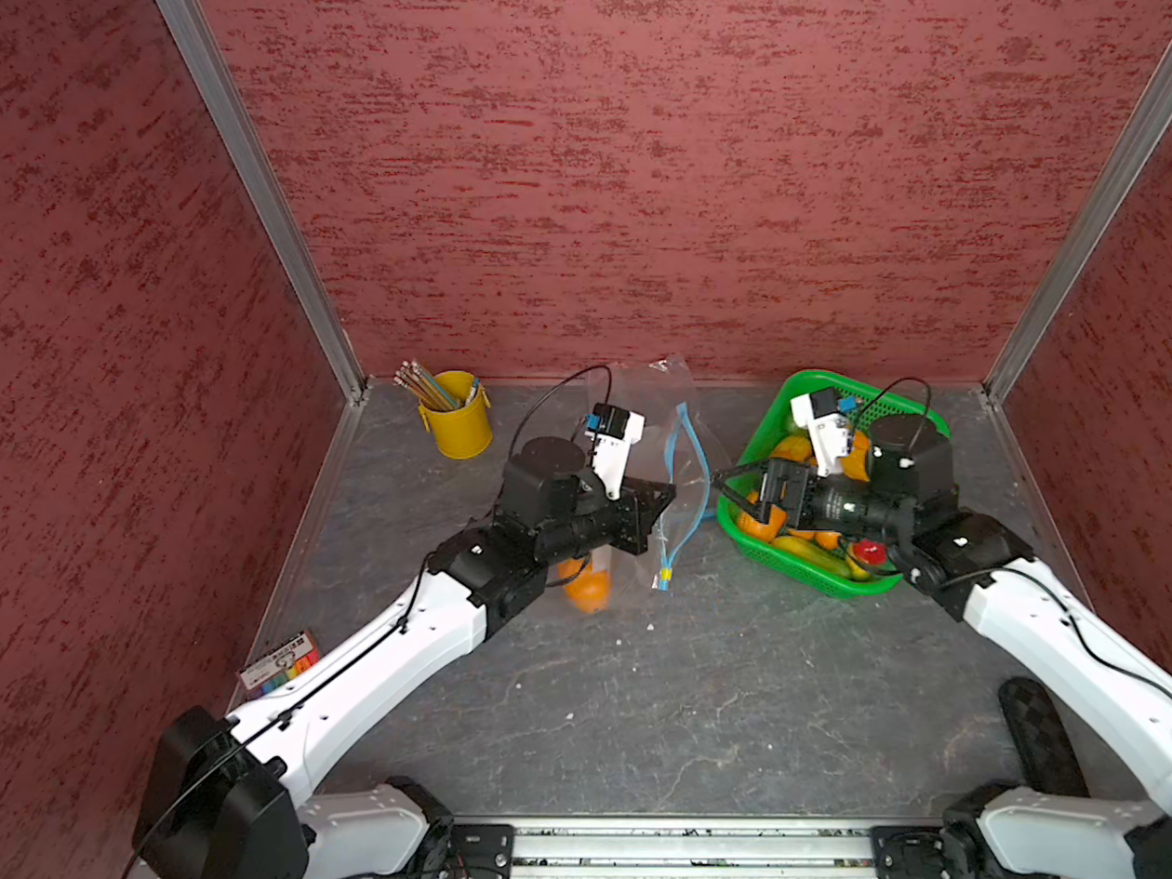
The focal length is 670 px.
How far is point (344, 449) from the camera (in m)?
1.17
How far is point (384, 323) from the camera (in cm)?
116.8
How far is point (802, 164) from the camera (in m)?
0.93
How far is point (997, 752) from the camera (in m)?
0.84
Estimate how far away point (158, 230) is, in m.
0.77
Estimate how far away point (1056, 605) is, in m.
0.51
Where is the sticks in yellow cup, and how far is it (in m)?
(409, 374), 0.998 m
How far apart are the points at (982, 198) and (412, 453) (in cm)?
97.1
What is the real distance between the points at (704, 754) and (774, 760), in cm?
8.6
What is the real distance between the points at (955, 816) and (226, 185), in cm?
115.1
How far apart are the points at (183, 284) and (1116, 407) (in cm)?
125.0
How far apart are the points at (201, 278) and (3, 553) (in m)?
0.40
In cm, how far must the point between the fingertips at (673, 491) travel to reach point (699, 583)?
26.9
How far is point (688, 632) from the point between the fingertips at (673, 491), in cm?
27.2
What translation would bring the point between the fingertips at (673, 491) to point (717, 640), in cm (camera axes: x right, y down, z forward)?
6.7, 21.6, 16.8
